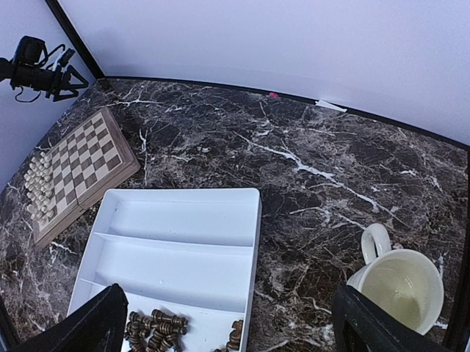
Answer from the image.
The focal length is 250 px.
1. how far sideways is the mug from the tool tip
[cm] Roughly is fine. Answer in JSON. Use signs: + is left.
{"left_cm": -21}
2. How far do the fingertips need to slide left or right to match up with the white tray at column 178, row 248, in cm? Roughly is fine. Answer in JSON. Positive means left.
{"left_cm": 7}
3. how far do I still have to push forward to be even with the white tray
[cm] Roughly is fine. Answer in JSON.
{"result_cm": 21}
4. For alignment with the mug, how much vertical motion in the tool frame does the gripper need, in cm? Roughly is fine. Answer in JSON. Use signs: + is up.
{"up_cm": -13}
